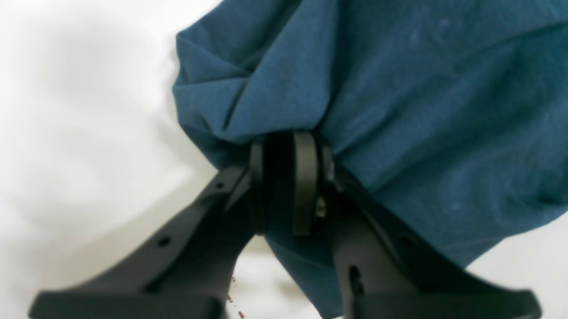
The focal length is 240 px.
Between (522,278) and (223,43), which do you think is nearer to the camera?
(223,43)

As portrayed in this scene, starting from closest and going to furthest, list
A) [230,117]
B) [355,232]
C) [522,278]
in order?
[355,232] → [230,117] → [522,278]

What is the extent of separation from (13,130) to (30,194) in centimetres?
3.4

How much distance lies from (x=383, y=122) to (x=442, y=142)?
0.105ft

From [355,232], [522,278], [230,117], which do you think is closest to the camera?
[355,232]

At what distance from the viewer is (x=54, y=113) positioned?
0.383 ft

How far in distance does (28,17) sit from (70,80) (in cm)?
3.4

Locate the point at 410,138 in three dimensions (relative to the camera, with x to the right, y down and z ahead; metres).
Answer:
(0.056, -0.011, 0.112)

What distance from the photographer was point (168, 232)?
0.063m

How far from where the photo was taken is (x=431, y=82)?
10.9cm

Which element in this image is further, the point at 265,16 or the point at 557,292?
the point at 557,292

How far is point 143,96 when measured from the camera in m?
0.114

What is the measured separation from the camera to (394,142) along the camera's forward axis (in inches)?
4.38

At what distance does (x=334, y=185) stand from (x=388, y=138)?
4.4 cm

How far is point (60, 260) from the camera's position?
0.443 feet

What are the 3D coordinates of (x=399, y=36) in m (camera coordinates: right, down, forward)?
(0.047, -0.054, 0.102)

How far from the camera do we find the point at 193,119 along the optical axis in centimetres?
10.6

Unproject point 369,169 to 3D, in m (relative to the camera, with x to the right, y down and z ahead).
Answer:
(0.038, 0.003, 0.113)

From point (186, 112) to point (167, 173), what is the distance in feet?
0.120

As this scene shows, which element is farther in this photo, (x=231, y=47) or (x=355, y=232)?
(x=231, y=47)

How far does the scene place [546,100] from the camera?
105 millimetres

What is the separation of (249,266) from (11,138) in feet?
0.462

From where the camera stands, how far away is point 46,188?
12.5cm
